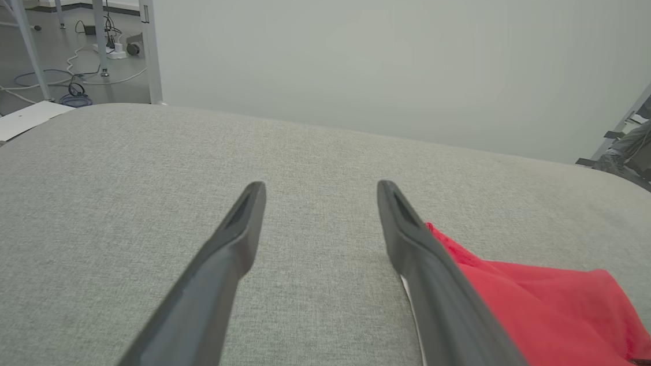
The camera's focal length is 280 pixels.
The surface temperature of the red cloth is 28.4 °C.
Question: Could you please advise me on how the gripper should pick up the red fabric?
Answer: Pinch a raised fold of the fabric gently between the two fingers and lift it slowly.

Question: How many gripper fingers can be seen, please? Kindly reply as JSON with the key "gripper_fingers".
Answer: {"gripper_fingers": 2}

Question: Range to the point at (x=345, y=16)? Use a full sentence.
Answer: The estimated depth of the point at (x=345, y=16) from the camera is 22.3 inches.

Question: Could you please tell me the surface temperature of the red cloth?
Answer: The surface temperature of the red cloth is 28.4 °C.

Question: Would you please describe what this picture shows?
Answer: Two grey gripper fingers reach over a grey, fabric-like surface with a piece of red cloth at the lower right, while a pale panel, cables and some furniture legs are visible behind.

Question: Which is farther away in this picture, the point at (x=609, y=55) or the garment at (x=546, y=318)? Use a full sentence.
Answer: Of the point at (x=609, y=55) and the garment at (x=546, y=318), the camera is farther from the point at (x=609, y=55).

